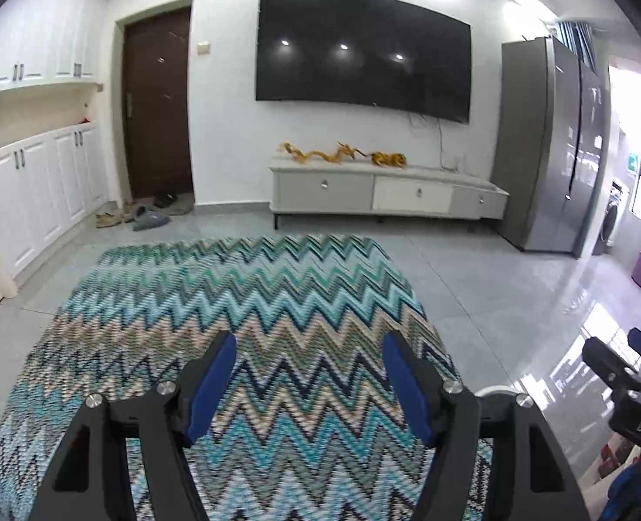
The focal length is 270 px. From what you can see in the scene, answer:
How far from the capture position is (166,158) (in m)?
2.120

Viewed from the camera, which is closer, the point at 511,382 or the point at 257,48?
the point at 511,382

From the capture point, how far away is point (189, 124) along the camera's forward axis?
1.521 m

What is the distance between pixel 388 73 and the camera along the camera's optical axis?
143.0 centimetres

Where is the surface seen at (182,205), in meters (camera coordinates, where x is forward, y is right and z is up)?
(2.020, -1.160, 0.473)

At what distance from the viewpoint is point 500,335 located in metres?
0.943

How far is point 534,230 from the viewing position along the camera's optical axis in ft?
5.044

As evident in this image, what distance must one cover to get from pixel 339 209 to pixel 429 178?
0.648 metres

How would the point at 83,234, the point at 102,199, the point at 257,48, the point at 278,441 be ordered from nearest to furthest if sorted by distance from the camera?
the point at 278,441 < the point at 257,48 < the point at 83,234 < the point at 102,199

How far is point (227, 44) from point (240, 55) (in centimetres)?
14.0

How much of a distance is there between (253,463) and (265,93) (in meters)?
1.779

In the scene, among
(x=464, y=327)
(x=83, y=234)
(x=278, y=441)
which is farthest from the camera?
(x=83, y=234)

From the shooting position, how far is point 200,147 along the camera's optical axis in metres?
1.617

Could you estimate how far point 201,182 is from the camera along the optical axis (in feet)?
5.764

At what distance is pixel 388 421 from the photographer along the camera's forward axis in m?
0.216

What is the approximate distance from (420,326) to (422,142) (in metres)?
1.840

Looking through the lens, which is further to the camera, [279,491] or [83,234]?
[83,234]

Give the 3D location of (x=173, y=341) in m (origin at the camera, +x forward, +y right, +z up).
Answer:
(0.281, -0.179, -0.099)

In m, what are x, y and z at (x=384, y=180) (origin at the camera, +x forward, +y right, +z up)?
(1.597, 0.404, 0.502)

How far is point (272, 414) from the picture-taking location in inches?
8.62

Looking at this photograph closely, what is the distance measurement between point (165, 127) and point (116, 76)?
2.702 feet

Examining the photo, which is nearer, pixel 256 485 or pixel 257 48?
pixel 256 485

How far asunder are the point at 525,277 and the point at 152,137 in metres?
3.260
